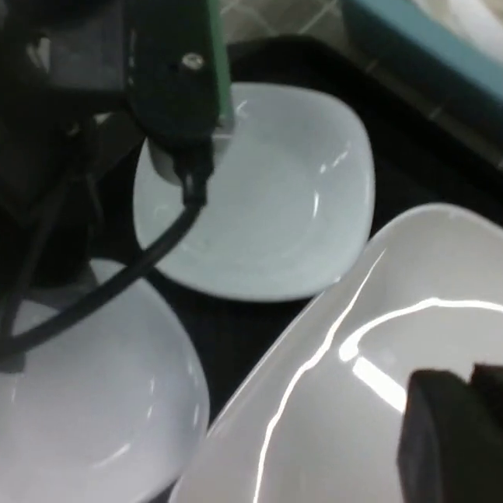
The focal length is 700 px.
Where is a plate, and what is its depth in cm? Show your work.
Pixel: (271, 247)
Edge pixels: (242, 300), (327, 95)
Apparent span = sqrt((327 - 242)^2 + (300 - 95)^2) = 222 px
True span ≈ 12.3 cm
Depth = focal length * true span / apparent span = 700 * 12.3 / 222 = 38.8 cm
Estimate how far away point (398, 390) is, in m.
0.35
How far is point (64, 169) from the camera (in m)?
0.25
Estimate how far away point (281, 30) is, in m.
0.43
